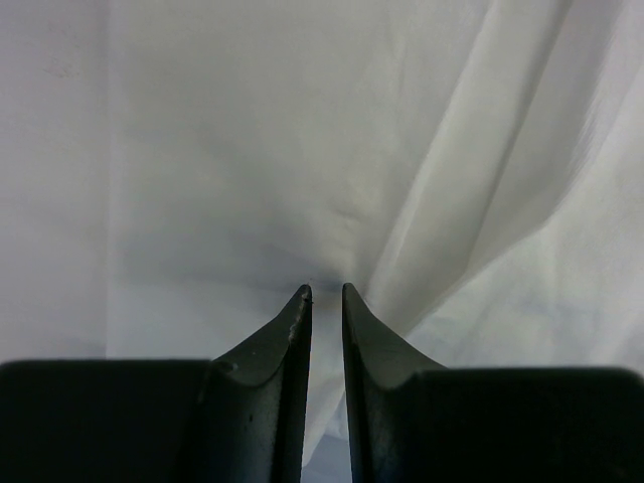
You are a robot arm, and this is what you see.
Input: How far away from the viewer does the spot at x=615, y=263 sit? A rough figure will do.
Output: 135 mm
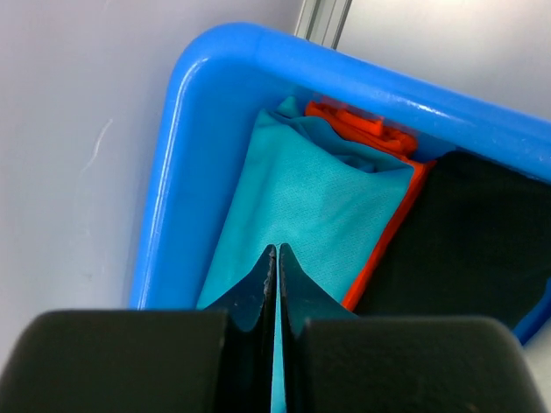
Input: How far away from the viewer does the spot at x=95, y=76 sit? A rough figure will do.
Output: 176 mm
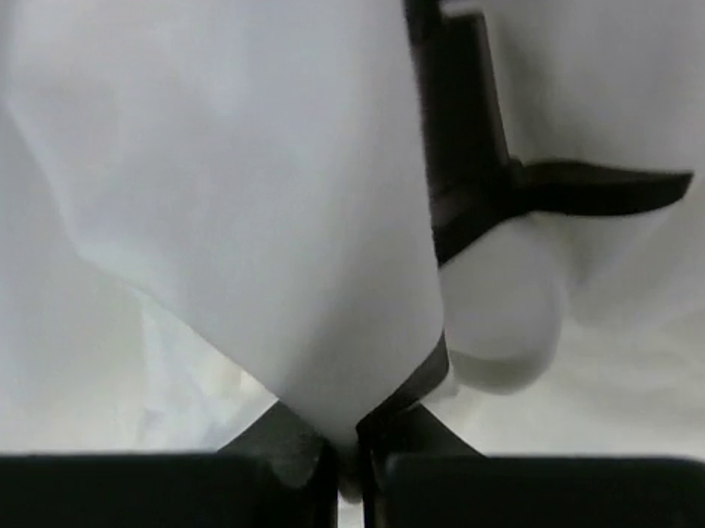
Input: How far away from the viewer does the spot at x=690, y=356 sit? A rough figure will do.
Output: 168 mm
